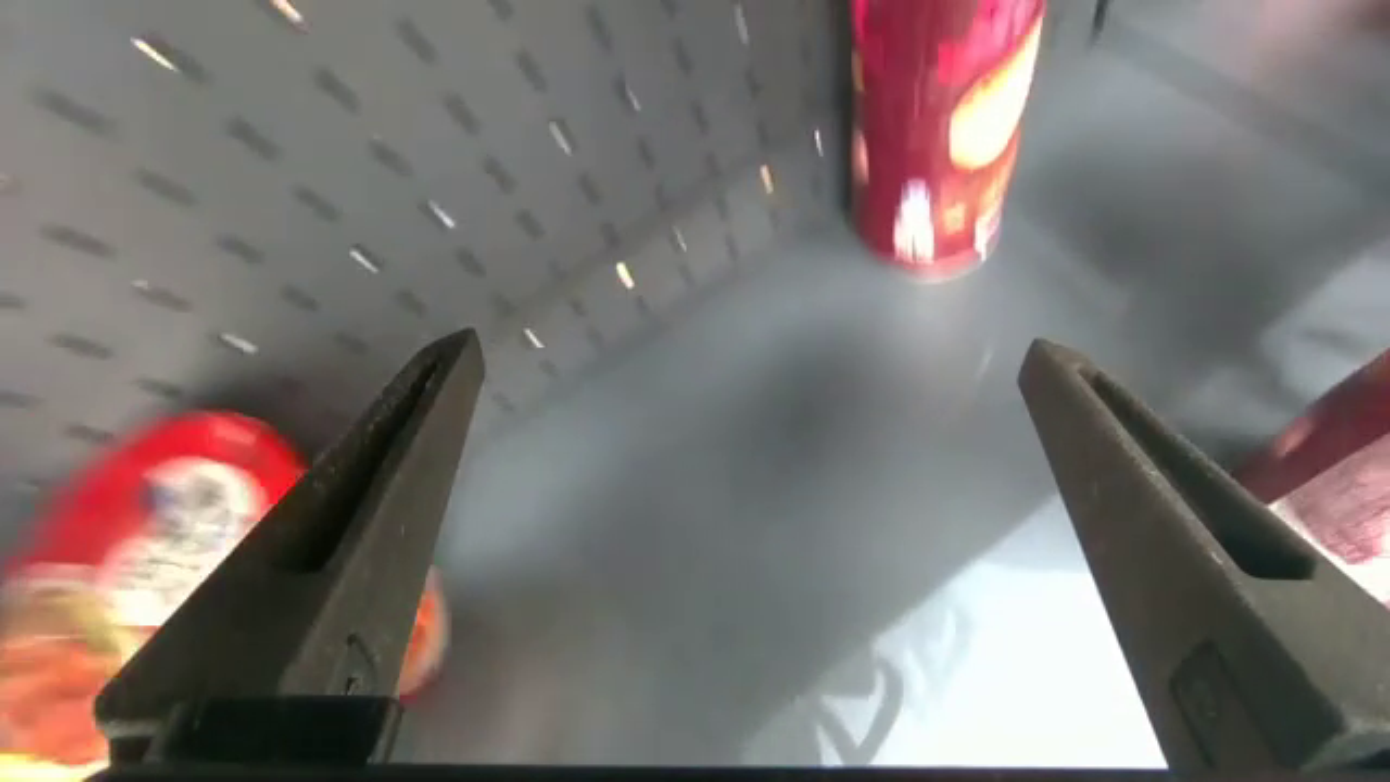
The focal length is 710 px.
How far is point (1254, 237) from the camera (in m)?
0.295
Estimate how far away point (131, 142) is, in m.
0.165
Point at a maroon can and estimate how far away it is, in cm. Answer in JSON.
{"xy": [943, 51], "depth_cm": 21.5}
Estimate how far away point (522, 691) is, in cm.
26.0
